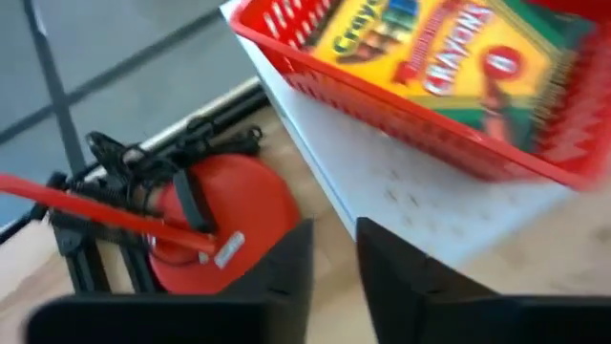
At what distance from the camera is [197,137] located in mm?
327

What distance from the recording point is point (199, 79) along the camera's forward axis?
1.407 meters

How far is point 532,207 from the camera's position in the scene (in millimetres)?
160

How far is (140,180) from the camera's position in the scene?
1.098ft

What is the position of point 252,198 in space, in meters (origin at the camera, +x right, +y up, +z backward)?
(-0.053, -0.022, -0.296)

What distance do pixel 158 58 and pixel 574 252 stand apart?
5.473 feet

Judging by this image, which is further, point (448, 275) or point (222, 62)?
point (222, 62)

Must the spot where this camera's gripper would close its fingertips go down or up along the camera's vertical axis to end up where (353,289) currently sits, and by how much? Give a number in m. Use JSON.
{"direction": "down", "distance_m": 0.086}

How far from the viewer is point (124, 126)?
1.403 m

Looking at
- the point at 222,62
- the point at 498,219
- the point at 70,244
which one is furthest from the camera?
the point at 222,62

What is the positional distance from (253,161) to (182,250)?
0.355ft

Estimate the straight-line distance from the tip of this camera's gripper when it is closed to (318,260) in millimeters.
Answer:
197

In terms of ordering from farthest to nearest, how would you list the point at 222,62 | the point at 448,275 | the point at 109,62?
1. the point at 109,62
2. the point at 222,62
3. the point at 448,275

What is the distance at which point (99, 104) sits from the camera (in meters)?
1.465

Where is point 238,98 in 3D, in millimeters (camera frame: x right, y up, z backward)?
(-78, 85, -344)

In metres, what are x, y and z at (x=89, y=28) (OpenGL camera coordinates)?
(-1.157, 0.776, -1.615)

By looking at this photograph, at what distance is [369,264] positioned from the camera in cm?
9.0

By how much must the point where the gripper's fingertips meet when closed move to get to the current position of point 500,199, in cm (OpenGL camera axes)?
(9.0, 0.6, -5.0)

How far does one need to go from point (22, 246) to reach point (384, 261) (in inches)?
17.43

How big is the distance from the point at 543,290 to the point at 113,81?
1.769 m

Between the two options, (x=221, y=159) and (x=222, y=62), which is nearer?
(x=221, y=159)

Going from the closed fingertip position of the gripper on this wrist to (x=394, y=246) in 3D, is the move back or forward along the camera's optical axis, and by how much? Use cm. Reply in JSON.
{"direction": "back", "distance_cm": 2.8}

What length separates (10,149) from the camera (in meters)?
1.478

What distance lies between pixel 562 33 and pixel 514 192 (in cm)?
9.5

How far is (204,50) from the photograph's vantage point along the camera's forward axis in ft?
4.751

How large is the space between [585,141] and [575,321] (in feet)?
0.528

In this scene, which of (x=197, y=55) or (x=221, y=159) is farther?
(x=197, y=55)
